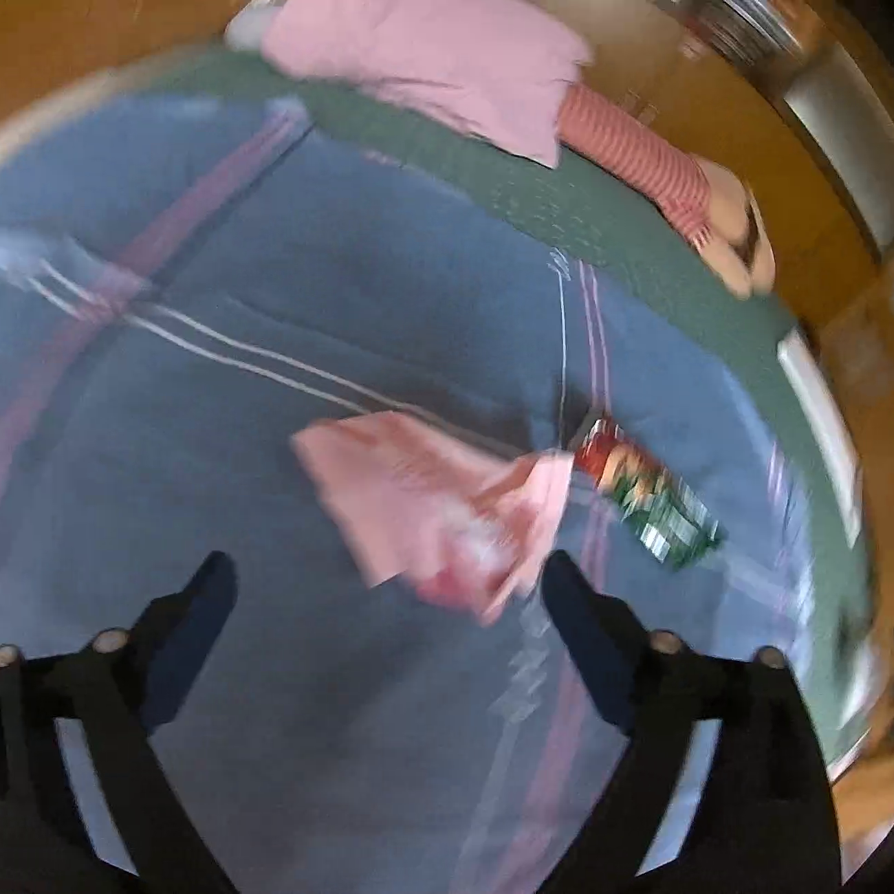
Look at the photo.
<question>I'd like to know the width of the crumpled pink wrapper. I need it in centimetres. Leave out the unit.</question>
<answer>7</answer>
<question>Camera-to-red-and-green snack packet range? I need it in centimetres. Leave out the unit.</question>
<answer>24</answer>
